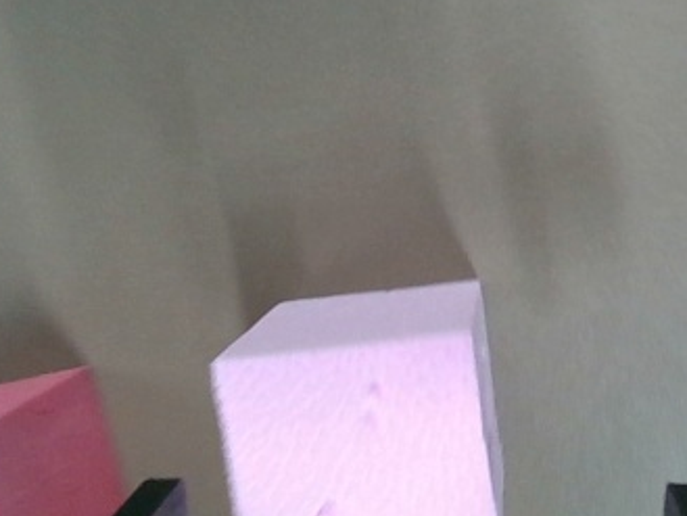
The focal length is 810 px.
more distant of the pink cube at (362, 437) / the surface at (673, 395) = The surface at (673, 395)
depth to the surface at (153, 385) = 25.9 centimeters
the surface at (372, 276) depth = 23.9 centimeters
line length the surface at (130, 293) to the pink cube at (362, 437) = 11.4 centimeters
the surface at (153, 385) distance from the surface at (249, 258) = 5.1 centimeters
